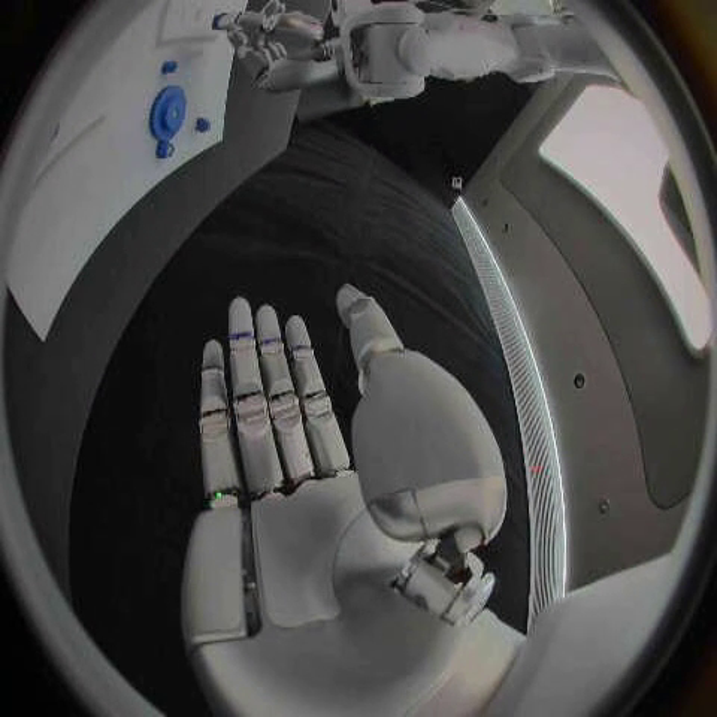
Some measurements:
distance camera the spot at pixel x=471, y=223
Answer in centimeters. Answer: 205.3
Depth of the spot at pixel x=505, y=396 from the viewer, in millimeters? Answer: 1132
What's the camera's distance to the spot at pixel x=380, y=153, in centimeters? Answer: 214.4
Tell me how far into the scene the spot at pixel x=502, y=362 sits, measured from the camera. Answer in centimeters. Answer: 130.6
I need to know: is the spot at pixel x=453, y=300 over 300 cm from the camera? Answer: No
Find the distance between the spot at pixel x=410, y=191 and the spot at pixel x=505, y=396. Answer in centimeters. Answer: 190.7
